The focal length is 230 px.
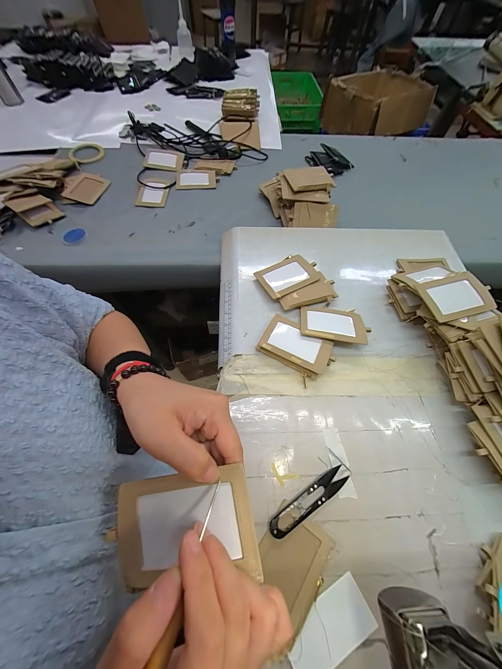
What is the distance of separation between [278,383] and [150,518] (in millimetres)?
235

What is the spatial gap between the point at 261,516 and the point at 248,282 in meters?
0.38

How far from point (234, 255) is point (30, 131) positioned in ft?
2.92

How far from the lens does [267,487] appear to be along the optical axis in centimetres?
30.8

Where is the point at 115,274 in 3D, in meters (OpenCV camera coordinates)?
(-0.305, -0.135, 0.514)

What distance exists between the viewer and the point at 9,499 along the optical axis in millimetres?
160

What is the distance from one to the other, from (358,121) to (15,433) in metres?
1.87

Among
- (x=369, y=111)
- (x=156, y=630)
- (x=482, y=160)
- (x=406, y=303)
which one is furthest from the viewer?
(x=369, y=111)

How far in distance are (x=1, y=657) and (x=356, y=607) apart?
0.32m

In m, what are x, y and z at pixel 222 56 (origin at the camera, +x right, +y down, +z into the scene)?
(-0.120, -1.169, 0.956)

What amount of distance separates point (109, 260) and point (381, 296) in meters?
0.58

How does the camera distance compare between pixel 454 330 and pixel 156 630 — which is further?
pixel 454 330

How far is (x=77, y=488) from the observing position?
0.19 metres

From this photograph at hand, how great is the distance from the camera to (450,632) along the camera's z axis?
0.15m

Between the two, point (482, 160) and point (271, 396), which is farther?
point (482, 160)

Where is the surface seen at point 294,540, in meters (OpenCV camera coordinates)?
(0.053, 0.253, 0.280)

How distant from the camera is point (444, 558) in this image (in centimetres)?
27.7

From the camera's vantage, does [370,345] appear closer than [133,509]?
No

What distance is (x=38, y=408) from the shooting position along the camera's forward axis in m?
0.19

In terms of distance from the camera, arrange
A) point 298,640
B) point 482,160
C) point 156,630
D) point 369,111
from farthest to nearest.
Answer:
point 369,111
point 482,160
point 298,640
point 156,630

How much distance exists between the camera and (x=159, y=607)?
12.2 cm

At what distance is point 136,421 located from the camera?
17.4cm

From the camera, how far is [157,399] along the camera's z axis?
0.18 meters
